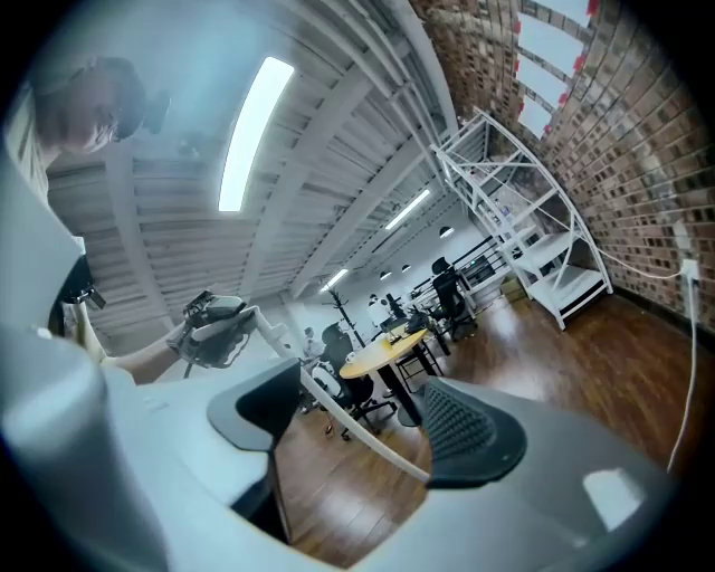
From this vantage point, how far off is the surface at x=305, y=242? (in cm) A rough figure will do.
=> 338 cm.
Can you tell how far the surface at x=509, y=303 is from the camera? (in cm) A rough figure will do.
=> 198 cm.
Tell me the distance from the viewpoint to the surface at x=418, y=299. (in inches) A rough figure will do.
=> 138 in.
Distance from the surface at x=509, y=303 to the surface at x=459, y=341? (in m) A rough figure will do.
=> 0.95 m.
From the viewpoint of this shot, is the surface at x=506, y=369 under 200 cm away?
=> Yes.
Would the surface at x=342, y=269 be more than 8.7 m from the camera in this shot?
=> No.
